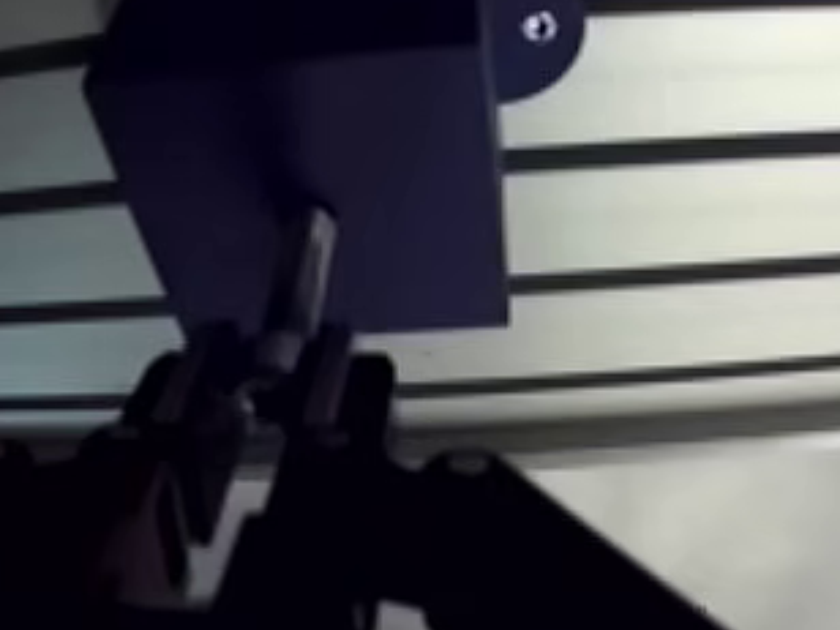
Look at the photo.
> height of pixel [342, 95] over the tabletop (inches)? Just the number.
2.8
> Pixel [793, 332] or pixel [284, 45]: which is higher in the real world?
pixel [284, 45]
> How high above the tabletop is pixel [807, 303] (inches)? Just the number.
0.0
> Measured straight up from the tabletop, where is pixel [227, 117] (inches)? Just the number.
2.8
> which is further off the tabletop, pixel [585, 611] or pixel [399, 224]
pixel [585, 611]
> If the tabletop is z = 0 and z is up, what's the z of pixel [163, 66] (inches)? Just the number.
2.7
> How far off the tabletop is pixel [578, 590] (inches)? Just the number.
6.7
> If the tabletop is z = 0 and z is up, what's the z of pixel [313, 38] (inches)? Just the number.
2.5
